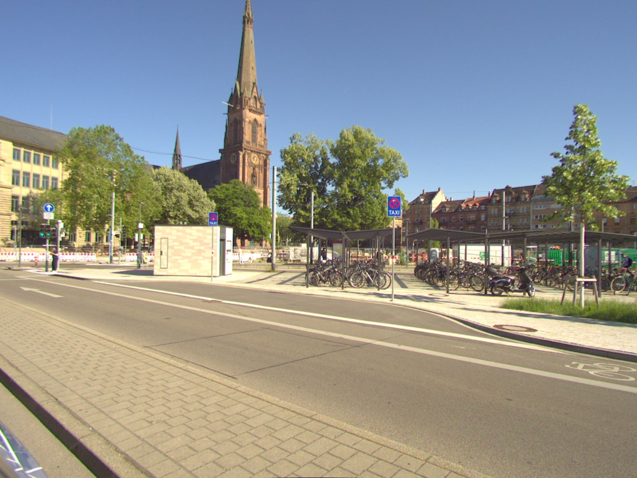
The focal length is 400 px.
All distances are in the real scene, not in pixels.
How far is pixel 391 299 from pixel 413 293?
3.29 m

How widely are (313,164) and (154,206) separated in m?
27.9

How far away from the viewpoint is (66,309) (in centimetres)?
978

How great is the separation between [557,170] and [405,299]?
622 centimetres

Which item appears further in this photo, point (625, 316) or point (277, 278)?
point (277, 278)

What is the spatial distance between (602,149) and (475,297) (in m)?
6.29

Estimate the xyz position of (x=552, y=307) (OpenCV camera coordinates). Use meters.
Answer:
(6.55, 1.87, 11.19)

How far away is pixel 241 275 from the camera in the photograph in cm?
2519

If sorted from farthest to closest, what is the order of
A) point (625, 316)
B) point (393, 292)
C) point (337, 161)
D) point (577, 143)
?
point (337, 161) > point (393, 292) > point (577, 143) > point (625, 316)

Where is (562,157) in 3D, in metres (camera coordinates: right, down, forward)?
(7.05, -2.30, 11.50)

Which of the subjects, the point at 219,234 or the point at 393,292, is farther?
the point at 219,234

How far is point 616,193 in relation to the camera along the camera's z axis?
10780mm

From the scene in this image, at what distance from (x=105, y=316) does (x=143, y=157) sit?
6369 centimetres

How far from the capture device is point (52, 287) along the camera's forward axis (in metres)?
16.4

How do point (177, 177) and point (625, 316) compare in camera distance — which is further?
point (177, 177)

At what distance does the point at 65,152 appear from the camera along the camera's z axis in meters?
60.7

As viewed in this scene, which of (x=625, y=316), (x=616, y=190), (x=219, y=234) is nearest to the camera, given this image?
(x=625, y=316)

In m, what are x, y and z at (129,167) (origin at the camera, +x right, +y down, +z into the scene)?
(-30.10, -10.98, 63.00)

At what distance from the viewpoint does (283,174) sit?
6681 centimetres

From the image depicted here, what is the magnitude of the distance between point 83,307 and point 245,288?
6713 mm

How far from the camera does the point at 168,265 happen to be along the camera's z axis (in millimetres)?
22283

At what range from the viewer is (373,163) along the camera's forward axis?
6080 cm

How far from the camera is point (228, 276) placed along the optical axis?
24.0 metres
